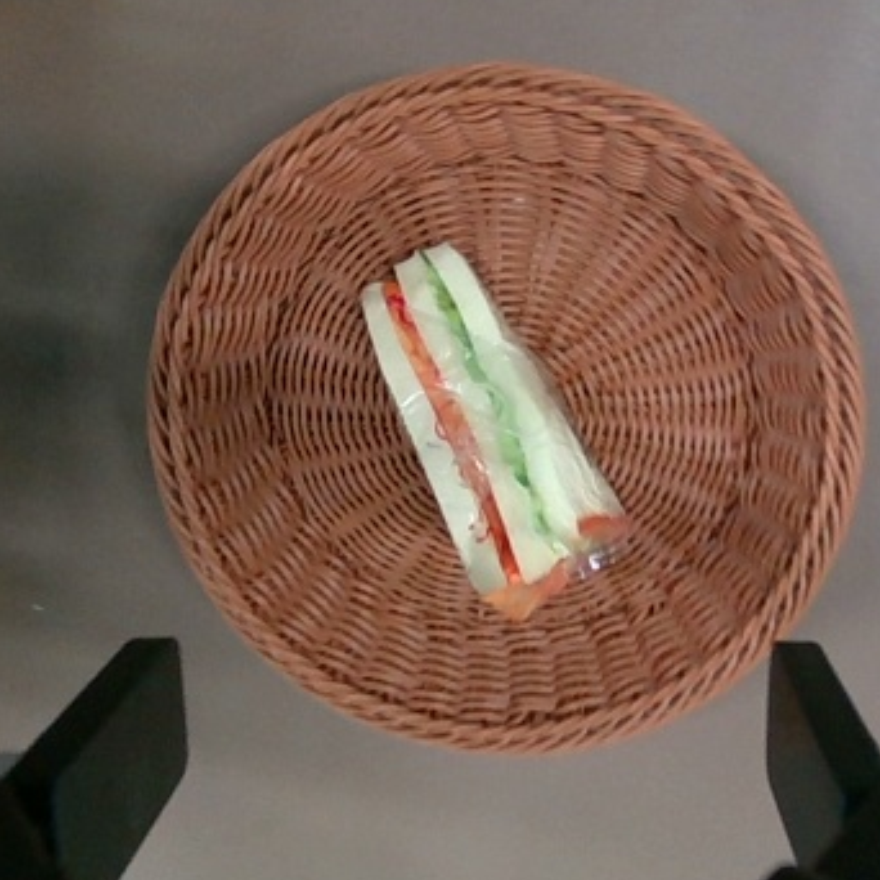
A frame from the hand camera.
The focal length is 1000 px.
- Find the true width of the basket. Give it in cm.
- 29.0 centimeters
- Depth reading at the basket? Give it in cm.
- 43.3 centimeters
- depth of the sandwich
Give it in cm.
- 36.1 centimeters
